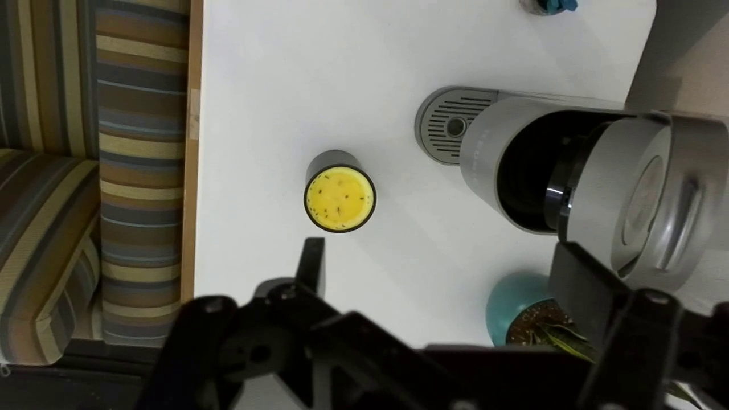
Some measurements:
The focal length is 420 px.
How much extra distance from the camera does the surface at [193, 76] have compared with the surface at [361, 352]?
Just about 477 mm.
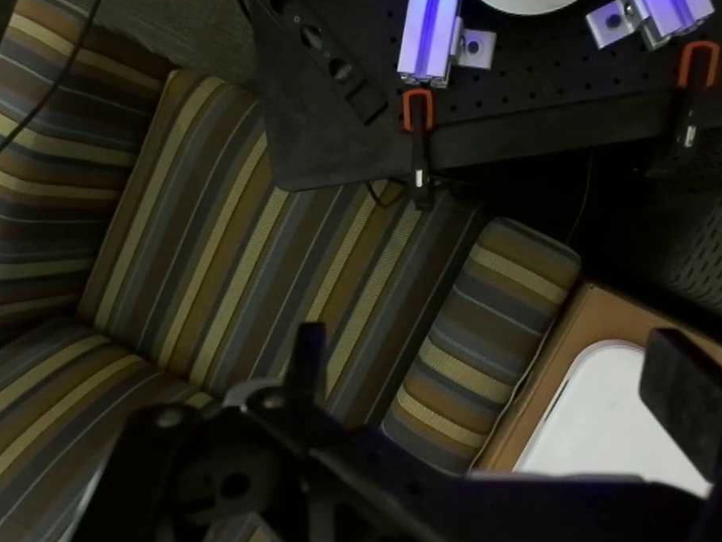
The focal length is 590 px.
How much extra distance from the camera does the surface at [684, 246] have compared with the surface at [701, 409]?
Just about 534 mm.
